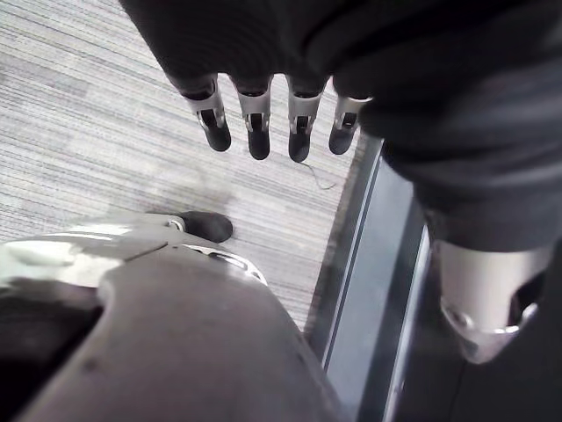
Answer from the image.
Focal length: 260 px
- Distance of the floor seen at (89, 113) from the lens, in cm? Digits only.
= 49.8
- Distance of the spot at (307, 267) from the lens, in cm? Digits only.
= 59.9
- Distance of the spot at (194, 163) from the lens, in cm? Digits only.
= 54.3
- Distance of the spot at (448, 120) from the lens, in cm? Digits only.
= 5.3
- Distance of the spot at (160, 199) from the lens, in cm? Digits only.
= 52.7
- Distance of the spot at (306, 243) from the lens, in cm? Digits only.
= 59.9
